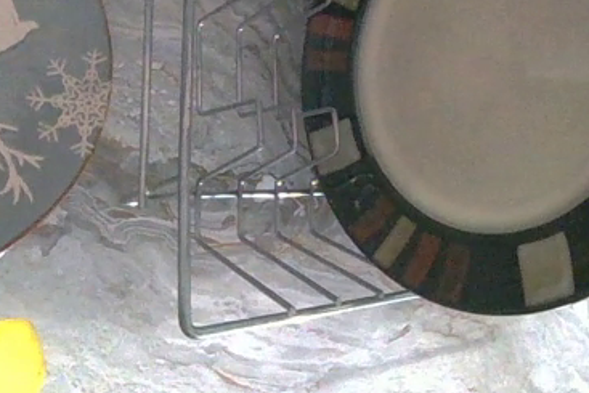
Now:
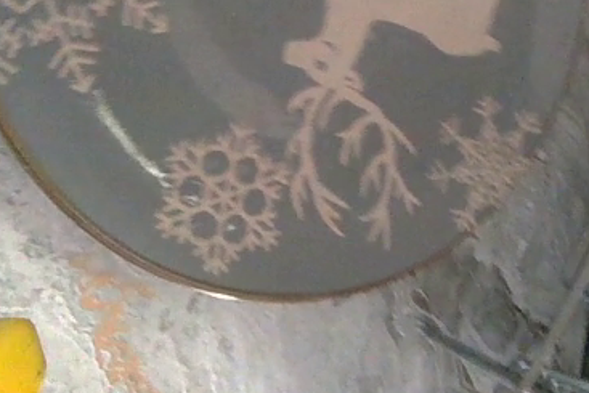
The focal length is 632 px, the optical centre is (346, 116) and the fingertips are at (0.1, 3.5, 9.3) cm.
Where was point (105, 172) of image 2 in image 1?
out of view
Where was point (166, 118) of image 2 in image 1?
out of view
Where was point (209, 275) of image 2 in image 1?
out of view
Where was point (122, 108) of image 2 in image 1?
out of view
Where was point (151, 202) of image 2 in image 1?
out of view
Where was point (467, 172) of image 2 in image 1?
[68, 116]
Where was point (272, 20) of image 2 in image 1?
out of view
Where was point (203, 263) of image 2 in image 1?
out of view
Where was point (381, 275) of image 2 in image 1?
[36, 217]
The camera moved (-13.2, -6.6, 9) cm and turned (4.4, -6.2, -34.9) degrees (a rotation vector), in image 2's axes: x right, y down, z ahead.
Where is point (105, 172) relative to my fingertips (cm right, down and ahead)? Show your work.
Same point in image 1: out of view, so can't triangulate
Depth ≈ 16.3 cm
Right of the camera = (x − centre x) × depth ÷ focal length = (105 − 346) × 16.3 ÷ 632 = -6.2 cm
Down from the camera = (y − centre y) × depth ÷ focal length = (172 − 116) × 16.3 ÷ 632 = 1.4 cm
Offset = (right, down, depth) − fingertips = (-6.2, 1.4, 16.3) − (0.1, 3.5, 9.3) = (-6.3, -2.1, 7.0) cm
Is that point where the fingertips would close? no
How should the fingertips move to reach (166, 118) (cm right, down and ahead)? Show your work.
Same point in image 1: out of view, so can't triangulate
Depth ≈ 17.6 cm
Right of the camera = (x − centre x) × depth ÷ focal length = (166 − 346) × 17.6 ÷ 632 = -5.0 cm
Down from the camera = (y − centre y) × depth ÷ focal length = (118 − 116) × 17.6 ÷ 632 = 0.1 cm
Offset = (right, down, depth) − fingertips = (-5.0, 0.1, 17.6) − (0.1, 3.5, 9.3) = (-5.1, -3.4, 8.3) cm
Is that point where the fingertips would close? no
